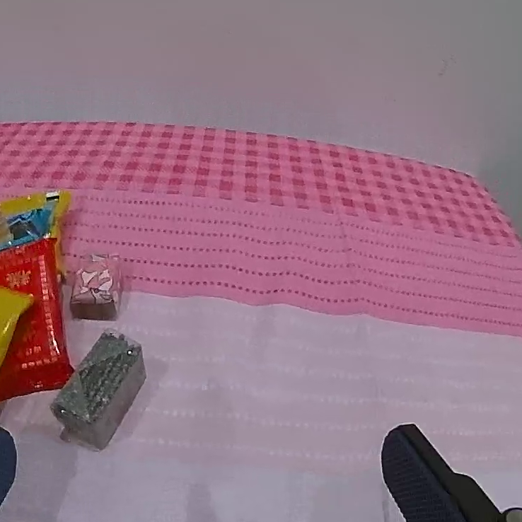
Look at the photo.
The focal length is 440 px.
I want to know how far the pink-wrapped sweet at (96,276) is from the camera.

306mm

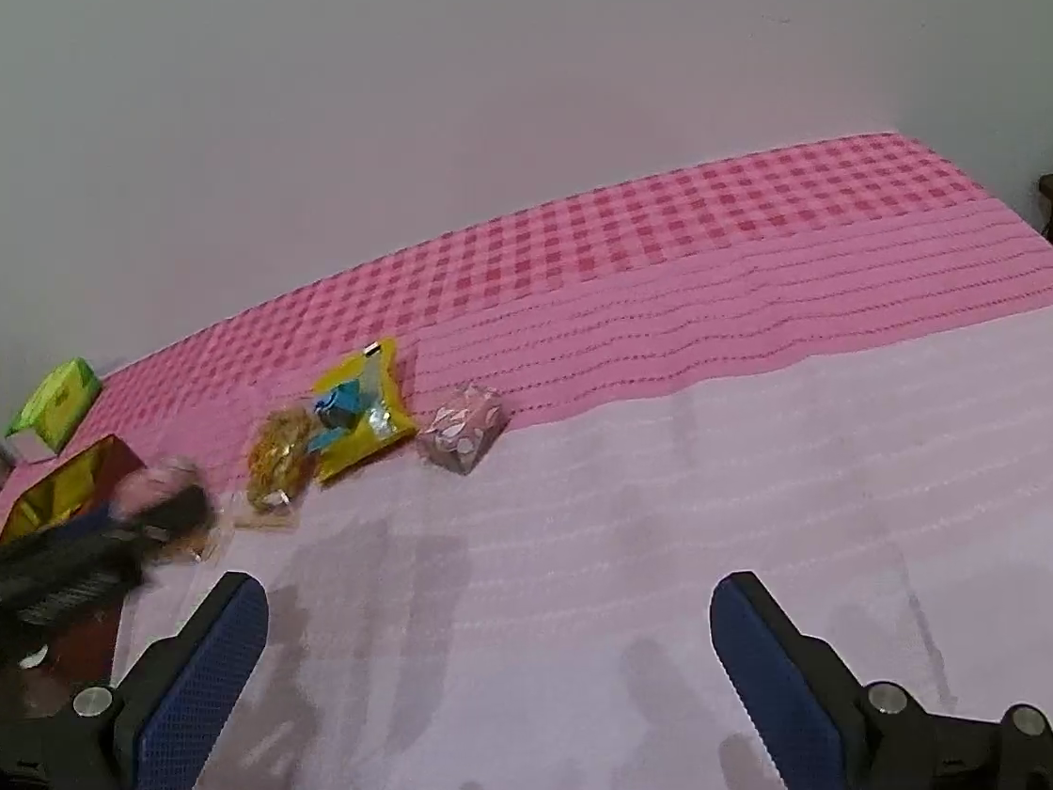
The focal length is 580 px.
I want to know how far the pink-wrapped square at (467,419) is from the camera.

314mm

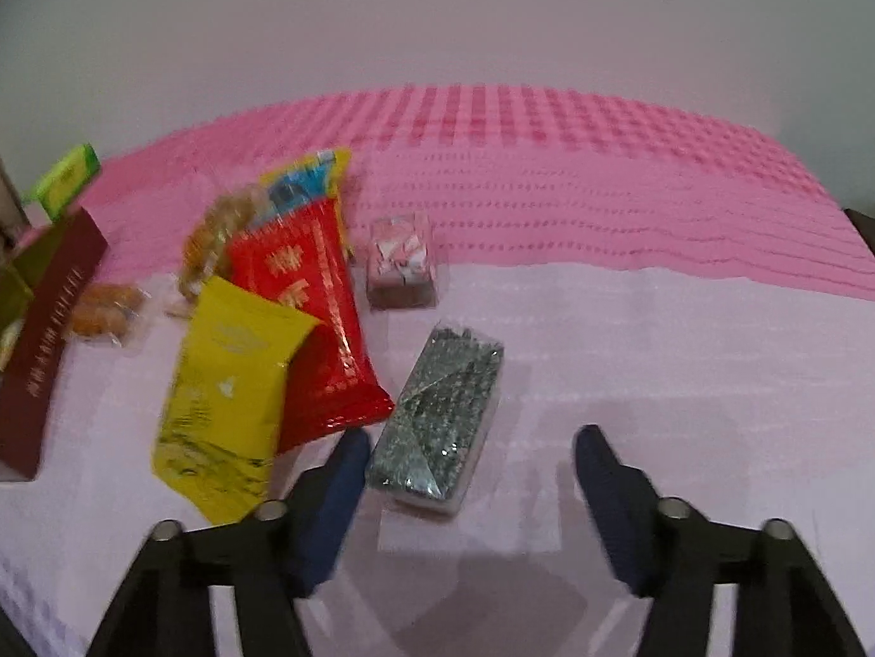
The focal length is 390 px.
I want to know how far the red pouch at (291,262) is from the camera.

158mm

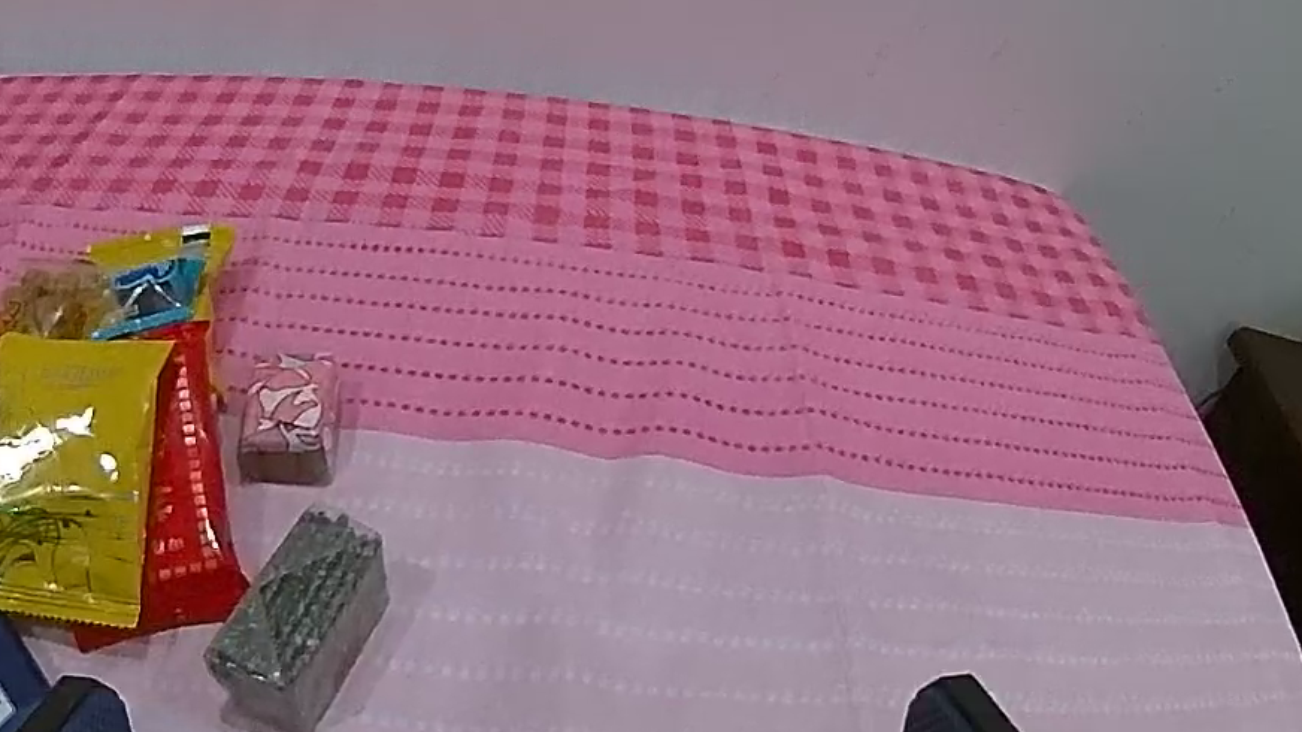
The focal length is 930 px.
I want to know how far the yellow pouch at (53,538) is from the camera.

265mm

